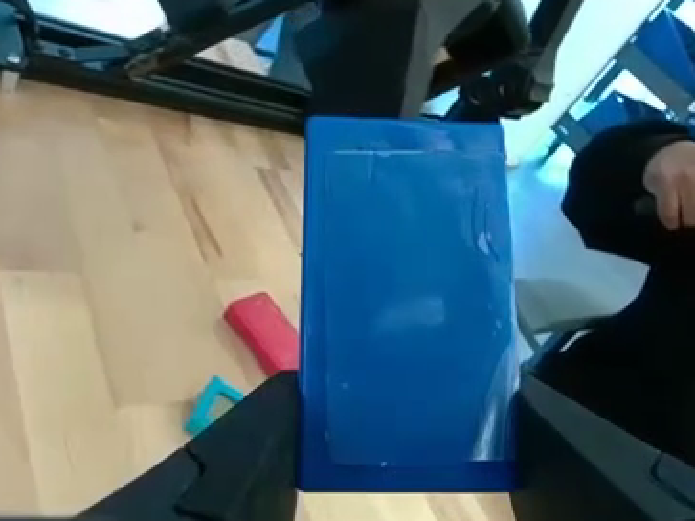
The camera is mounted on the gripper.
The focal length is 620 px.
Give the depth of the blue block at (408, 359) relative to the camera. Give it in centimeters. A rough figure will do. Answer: About 10 cm
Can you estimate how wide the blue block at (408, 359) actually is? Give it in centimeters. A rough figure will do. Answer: About 3 cm
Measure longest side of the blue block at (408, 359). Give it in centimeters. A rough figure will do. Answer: About 6 cm
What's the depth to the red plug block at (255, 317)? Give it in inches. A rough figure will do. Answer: About 17 in
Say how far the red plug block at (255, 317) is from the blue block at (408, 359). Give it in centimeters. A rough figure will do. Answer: About 33 cm
